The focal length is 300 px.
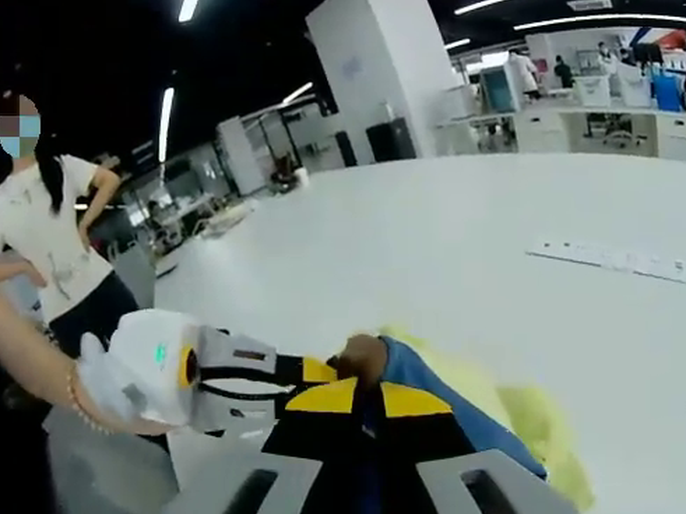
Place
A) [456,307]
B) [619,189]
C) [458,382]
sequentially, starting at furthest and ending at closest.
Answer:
[619,189]
[456,307]
[458,382]

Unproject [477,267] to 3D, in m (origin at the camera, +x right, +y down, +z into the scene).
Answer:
(0.203, 0.016, 0.419)

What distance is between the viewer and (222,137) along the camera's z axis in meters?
5.923

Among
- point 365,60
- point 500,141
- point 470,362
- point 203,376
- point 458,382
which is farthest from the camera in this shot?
point 500,141

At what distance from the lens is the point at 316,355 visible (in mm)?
386

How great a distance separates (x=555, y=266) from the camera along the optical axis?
0.339m

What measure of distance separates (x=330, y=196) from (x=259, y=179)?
5.935 m

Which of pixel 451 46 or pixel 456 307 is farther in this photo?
pixel 451 46

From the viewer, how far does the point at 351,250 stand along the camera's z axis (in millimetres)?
638

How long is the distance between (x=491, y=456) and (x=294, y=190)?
162.7 centimetres

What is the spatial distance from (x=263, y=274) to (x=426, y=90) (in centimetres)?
274.6

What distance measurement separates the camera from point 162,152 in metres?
5.435

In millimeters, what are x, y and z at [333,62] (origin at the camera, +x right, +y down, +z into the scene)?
(-156, -2221, 2861)

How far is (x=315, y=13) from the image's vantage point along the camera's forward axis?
8.487 feet

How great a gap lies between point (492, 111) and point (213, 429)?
257.1 centimetres

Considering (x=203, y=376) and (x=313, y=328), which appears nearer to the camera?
(x=203, y=376)

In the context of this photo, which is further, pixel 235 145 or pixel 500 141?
pixel 235 145

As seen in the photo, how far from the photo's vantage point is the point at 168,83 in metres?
3.172

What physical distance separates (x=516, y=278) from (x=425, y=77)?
2.922 m

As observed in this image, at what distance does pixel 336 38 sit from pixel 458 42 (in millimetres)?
3479

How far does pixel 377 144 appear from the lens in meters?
2.727

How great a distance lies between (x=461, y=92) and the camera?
2.079 metres

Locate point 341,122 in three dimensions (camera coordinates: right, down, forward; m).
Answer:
(-0.039, -1.628, 3.328)
